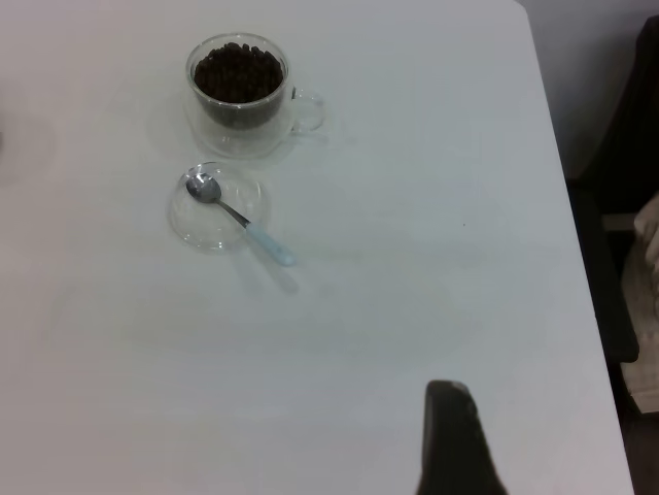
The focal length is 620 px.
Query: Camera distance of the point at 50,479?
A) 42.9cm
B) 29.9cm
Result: A
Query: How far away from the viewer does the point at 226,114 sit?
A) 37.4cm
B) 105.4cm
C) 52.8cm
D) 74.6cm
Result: C
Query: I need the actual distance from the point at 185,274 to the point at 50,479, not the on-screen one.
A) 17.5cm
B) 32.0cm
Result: A
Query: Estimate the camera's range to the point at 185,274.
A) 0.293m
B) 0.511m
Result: B
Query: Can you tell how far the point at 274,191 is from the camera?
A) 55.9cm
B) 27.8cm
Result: A
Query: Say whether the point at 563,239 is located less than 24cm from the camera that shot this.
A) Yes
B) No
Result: B
